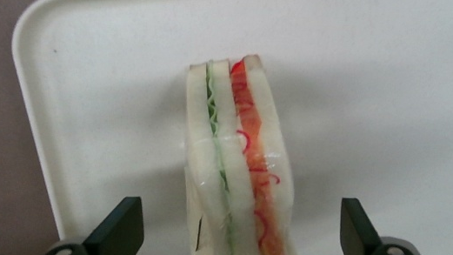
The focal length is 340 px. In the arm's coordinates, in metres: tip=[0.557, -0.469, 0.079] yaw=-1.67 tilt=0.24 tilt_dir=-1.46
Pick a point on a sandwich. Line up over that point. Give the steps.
Sandwich: pixel (236, 185)
Spot straight below the gripper: (244, 203)
Error right in the picture ≈ -0.004 m
Error up in the picture ≈ 0.010 m
Picture right, in the arm's axes = (cos(yaw), sin(yaw)) = (cos(-1.67), sin(-1.67)) = (-0.099, -0.995)
Picture up, in the arm's axes = (-sin(yaw), cos(yaw)) = (0.995, -0.099)
Move = error right × picture right + error up × picture up = -0.004 × (-0.099, -0.995) + 0.010 × (0.995, -0.099) = (0.010, 0.003) m
Target = tip + move = (0.557, -0.469) + (0.010, 0.003) = (0.567, -0.466) m
Length of the move = √(0.010² + 0.003²) = 0.010 m
Already lined up (within 0.02 m)? 0.010 < 0.02, so yes
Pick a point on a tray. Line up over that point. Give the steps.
Tray: pixel (406, 100)
Spot straight below the gripper: (244, 203)
Error right in the picture ≈ 0.138 m
Error up in the picture ≈ 0.036 m
Picture right, in the arm's axes = (cos(yaw), sin(yaw)) = (cos(-1.67), sin(-1.67)) = (-0.099, -0.995)
Picture up, in the arm's axes = (-sin(yaw), cos(yaw)) = (0.995, -0.099)
Move = error right × picture right + error up × picture up = 0.138 × (-0.099, -0.995) + 0.036 × (0.995, -0.099) = (0.022, -0.141) m
Target = tip + move = (0.557, -0.469) + (0.022, -0.141) = (0.579, -0.610) m
Length of the move = √(0.022² + (-0.141)²) = 0.143 m
Already lined up (within 0.02 m)? 0.143 ≥ 0.02, so no
